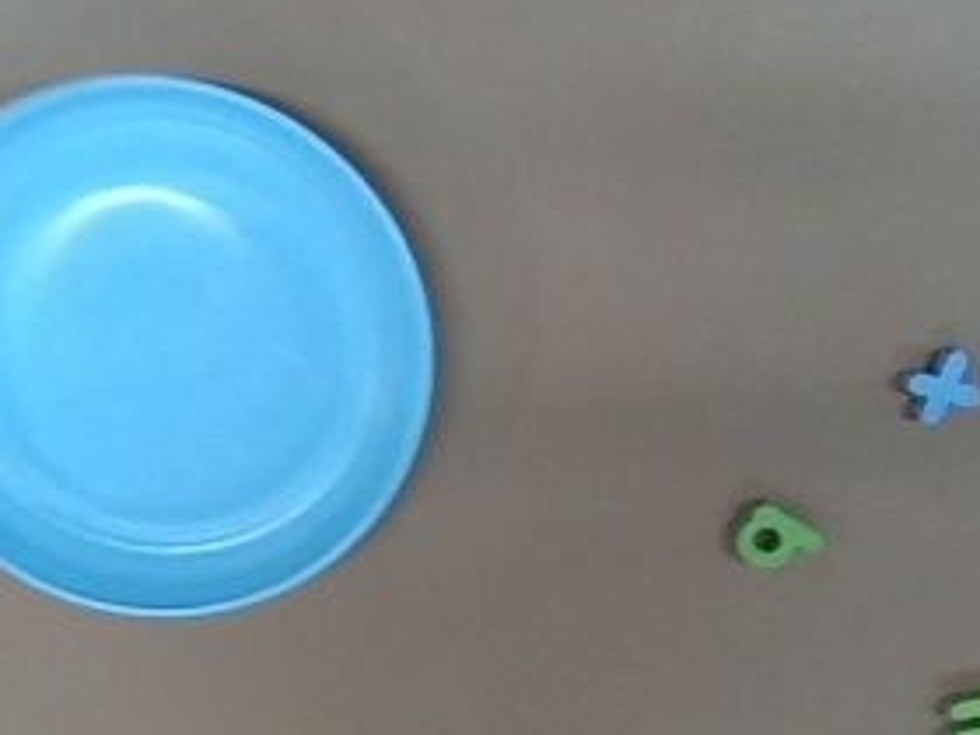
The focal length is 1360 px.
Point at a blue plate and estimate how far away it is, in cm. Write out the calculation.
Location: (152, 337)
Edge pixels: (152, 75), (152, 614)
Apparent size = 614 - 75 = 539 px
Real size ≈ 19.9 cm
Distance from the camera = focal length × real size / apparent size = 1360 × 19.9 / 539 = 50.2 cm
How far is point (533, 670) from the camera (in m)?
0.567
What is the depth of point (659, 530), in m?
0.548
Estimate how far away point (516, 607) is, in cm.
55.7
